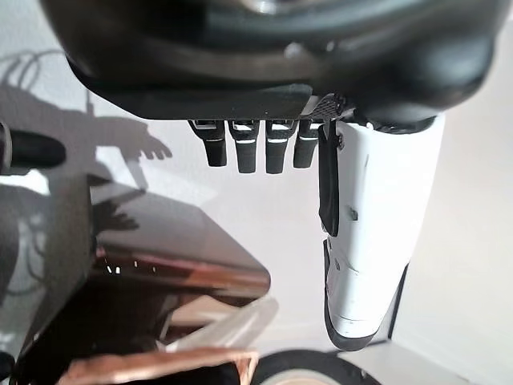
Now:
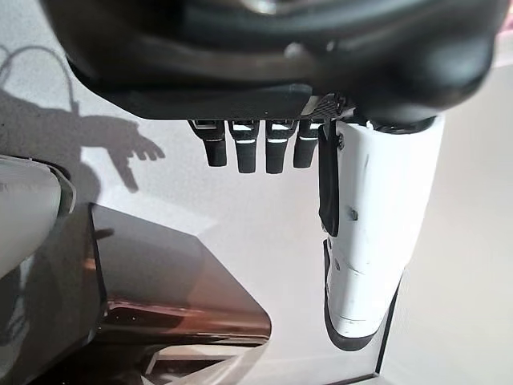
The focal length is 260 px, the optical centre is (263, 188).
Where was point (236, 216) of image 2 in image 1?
[239, 186]
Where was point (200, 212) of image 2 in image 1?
[202, 183]
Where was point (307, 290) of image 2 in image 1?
[315, 259]
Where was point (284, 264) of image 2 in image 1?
[290, 234]
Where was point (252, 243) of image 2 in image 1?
[257, 213]
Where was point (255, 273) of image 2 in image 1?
[261, 243]
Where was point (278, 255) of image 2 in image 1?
[284, 225]
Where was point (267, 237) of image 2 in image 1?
[271, 207]
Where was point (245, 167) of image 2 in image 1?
on the gripper
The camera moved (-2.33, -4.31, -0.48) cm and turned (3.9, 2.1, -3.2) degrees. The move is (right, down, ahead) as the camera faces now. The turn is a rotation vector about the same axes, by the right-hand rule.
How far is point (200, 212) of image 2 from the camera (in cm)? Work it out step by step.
Match in image 1: (202, 183)
Lens distortion: small
With the camera's turn undone = (202, 183) rotated by (-3.9, -2.1, 3.2) degrees = (192, 197)
Disparity in y = 197 − 212 = -15 px
Pixels from centre = 197 − 188 = 9 px
Depth = (focal length × move down − pixels from centre × move ahead) ÷ disparity = (260 × (-4.31) − 9 × (-0.48)) ÷ (-15) = (-1120.6 − (-4.32)) ÷ (-15) = -1116.28 ÷ (-15) = 74.4 cm
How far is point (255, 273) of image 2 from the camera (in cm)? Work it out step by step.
Match in image 1: (261, 243)
Lens distortion: small
With the camera's turn undone = (261, 243) rotated by (-3.9, -2.1, 3.2) degrees = (248, 261)
Disparity in y = 261 − 273 = -12 px
Pixels from centre = 261 − 188 = 73 px
Depth = (focal length × move down − pixels from centre × move ahead) ÷ disparity = (260 × (-4.31) − 73 × (-0.48)) ÷ (-12) = (-1120.6 − (-35.04)) ÷ (-12) = -1085.56 ÷ (-12) = 90.5 cm
